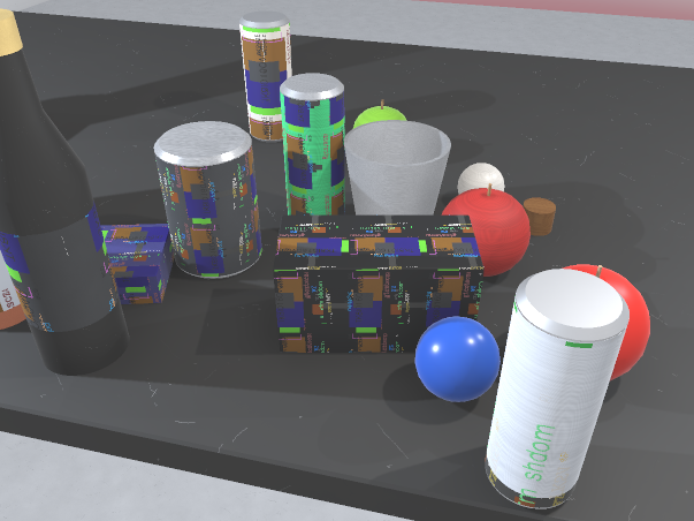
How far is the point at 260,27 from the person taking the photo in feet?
2.23

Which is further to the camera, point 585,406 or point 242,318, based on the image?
point 242,318

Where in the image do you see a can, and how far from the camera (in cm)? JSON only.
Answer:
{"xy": [265, 70], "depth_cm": 70.5}

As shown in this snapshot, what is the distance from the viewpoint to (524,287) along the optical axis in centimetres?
31.6

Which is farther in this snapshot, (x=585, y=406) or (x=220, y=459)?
(x=220, y=459)

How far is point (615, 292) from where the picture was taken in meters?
0.31

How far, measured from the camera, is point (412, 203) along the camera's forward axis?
539mm

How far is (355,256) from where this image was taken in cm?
43.9

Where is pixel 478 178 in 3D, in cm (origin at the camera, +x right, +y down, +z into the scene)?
(12.2, -7.6, 60.6)

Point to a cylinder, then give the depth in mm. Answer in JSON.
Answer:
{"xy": [540, 216], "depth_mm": 584}

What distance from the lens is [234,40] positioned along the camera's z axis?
3.499 feet

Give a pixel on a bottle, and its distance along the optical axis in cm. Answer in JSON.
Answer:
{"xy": [39, 204], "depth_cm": 38.1}

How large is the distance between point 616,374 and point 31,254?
36.9 centimetres

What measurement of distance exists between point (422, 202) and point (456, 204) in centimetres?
3.2

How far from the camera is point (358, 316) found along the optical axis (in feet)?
1.48

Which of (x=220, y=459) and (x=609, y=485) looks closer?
(x=609, y=485)

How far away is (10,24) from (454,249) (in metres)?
0.29

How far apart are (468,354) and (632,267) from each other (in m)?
0.23

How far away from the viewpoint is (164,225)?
1.842 feet

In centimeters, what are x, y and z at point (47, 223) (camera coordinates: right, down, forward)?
(-17.5, -2.2, 38.9)
